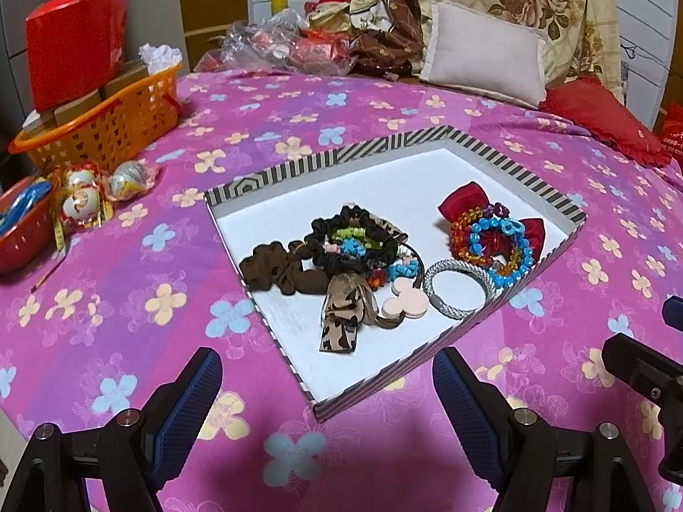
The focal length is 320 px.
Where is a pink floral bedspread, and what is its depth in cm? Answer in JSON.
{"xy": [373, 503], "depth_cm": 14.5}
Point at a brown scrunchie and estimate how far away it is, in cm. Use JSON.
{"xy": [271, 264], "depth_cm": 24.0}
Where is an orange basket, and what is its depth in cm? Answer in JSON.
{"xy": [110, 133], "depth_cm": 37.1}
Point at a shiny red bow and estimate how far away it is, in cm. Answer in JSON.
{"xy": [466, 197], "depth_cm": 27.4}
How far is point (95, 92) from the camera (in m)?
0.333
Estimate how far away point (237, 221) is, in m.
0.311
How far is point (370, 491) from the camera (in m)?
0.151
